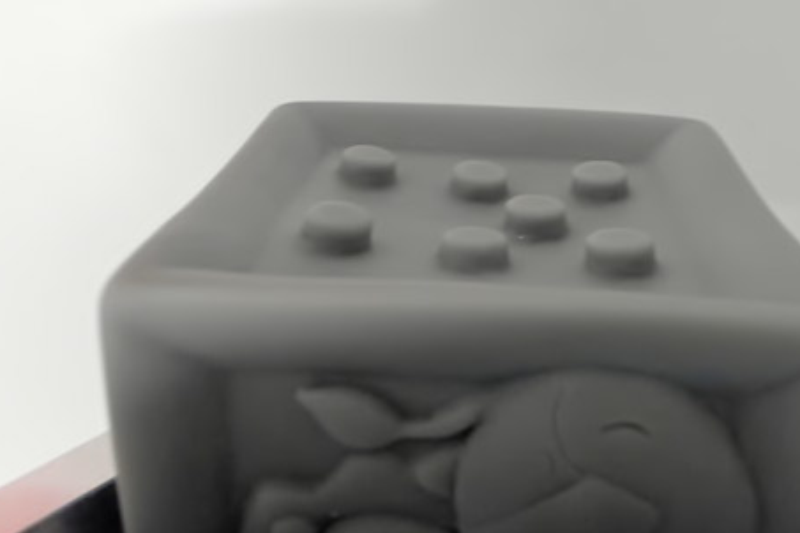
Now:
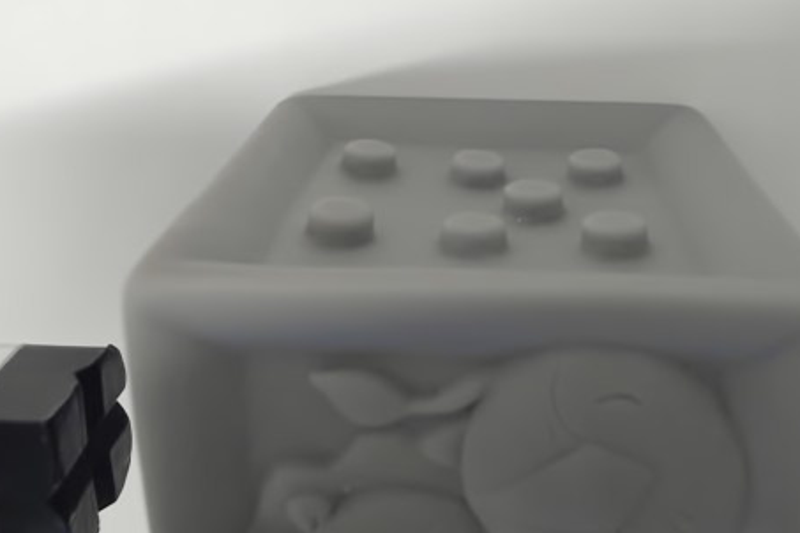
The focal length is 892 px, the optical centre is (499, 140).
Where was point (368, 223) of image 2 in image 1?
moved
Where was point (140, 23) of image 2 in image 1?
out of view
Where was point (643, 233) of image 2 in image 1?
moved
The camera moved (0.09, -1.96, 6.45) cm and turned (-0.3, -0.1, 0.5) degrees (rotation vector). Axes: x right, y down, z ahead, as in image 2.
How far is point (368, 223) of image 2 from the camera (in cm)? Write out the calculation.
Same point in image 1: it moved, so can't triangulate
Depth by eye ≈ 7.9 cm
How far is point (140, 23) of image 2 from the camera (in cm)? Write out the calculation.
Same point in image 1: out of view, so can't triangulate
Depth by eye ≈ 11.3 cm
